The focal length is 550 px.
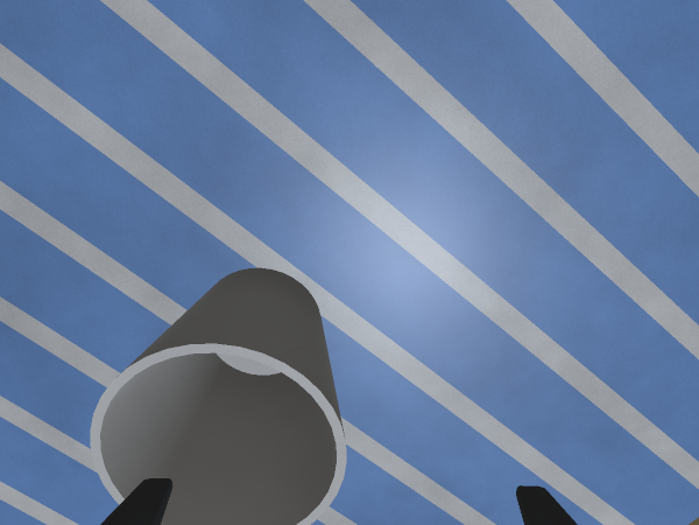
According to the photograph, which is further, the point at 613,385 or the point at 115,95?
the point at 613,385

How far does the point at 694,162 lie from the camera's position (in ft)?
0.717

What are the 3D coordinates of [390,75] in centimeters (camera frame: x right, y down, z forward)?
(1.5, -7.0, 20.7)

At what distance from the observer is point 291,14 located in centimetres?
19.9

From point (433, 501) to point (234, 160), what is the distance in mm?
196

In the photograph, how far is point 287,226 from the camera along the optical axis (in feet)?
0.749

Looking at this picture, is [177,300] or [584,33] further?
[177,300]

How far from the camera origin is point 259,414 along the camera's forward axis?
228 millimetres

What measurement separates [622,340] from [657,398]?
3.8cm

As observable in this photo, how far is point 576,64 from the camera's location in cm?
20.5

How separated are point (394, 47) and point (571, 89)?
0.069 metres

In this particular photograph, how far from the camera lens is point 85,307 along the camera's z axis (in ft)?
0.792

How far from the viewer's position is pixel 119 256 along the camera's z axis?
0.233m

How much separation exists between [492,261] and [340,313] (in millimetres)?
69

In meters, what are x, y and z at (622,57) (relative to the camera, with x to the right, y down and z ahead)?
(0.101, -0.076, 0.204)

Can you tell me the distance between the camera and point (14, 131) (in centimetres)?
21.4

